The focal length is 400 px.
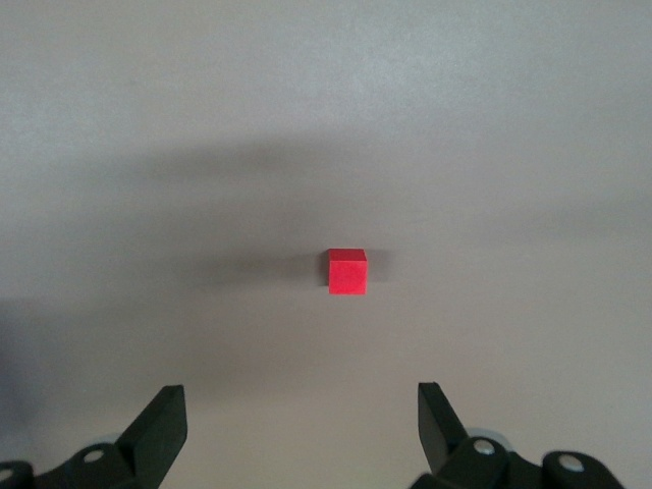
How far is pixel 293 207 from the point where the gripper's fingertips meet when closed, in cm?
24.2

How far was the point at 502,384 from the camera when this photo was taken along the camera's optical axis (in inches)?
18.02

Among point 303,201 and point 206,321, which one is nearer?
point 303,201

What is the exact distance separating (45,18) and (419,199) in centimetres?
35.9

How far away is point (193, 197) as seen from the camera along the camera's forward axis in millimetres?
377

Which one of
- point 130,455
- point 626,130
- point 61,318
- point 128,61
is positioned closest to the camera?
point 130,455

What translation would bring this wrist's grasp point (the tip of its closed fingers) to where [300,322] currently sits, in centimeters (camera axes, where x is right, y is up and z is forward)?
(-2.0, -2.2, 26.1)

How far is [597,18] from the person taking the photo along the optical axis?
335 millimetres

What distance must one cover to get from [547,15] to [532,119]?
8.5cm

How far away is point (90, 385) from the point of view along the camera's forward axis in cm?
44.3

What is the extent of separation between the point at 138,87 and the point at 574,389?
56.7 cm

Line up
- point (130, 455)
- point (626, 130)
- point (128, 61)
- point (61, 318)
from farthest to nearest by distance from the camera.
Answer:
point (61, 318) → point (626, 130) → point (128, 61) → point (130, 455)

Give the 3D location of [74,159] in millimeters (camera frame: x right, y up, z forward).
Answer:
(-235, 80, 363)

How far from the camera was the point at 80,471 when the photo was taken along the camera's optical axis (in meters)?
0.10

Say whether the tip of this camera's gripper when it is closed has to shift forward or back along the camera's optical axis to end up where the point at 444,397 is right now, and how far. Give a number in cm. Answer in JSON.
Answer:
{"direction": "back", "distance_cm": 3.3}

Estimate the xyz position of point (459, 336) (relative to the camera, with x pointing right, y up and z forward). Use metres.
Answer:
(0.146, -0.100, 0.435)

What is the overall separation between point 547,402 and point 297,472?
1.041 feet

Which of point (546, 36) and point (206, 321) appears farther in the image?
point (206, 321)

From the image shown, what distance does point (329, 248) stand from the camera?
399mm

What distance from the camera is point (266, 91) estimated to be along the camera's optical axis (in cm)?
34.8

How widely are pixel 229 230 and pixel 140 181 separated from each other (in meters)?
0.10

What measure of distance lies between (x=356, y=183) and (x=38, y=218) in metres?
0.31

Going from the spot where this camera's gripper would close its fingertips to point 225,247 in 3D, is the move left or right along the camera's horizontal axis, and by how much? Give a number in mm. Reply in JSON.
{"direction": "left", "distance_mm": 92}

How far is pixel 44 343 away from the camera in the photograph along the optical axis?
0.42 meters

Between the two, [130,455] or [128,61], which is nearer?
[130,455]

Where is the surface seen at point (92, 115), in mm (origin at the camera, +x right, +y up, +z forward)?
(-212, 117, 350)

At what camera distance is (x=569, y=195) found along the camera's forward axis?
38.6cm
